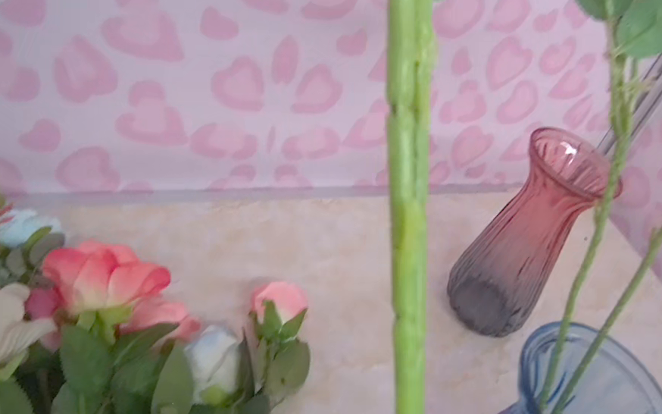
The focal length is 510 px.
What is the range offset of the point at (x=452, y=149) behind the point at (x=340, y=110)? -> Roughly 10.3 cm
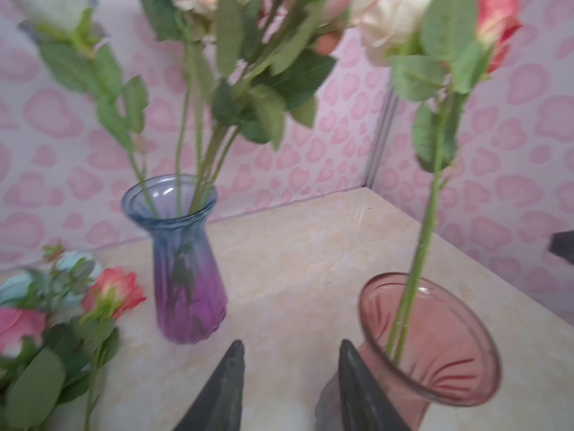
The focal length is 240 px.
What is the range offset of the point at (x=18, y=298) behind the point at (x=156, y=242)? -> Roughly 4.9 cm
